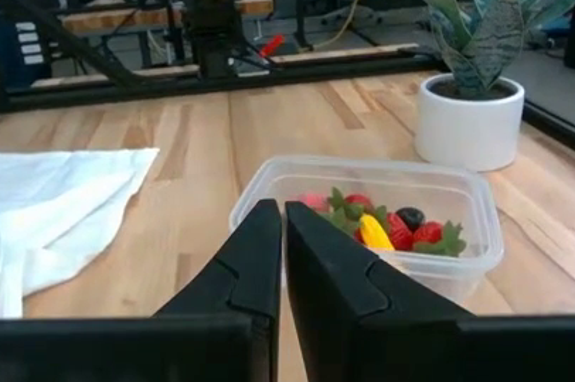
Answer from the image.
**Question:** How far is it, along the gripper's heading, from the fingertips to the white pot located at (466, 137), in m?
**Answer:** 0.336 m

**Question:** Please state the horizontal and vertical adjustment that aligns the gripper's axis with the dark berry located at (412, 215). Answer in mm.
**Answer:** 118 mm to the right / 125 mm down

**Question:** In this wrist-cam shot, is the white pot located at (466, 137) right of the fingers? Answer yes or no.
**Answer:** yes

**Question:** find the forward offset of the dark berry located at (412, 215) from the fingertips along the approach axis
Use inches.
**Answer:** 8.7 in

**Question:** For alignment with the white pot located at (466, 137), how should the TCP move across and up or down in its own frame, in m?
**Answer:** 0.206 m to the right / 0.101 m down

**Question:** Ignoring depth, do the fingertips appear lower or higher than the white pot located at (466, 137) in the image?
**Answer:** lower

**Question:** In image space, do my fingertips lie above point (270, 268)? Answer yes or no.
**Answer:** yes

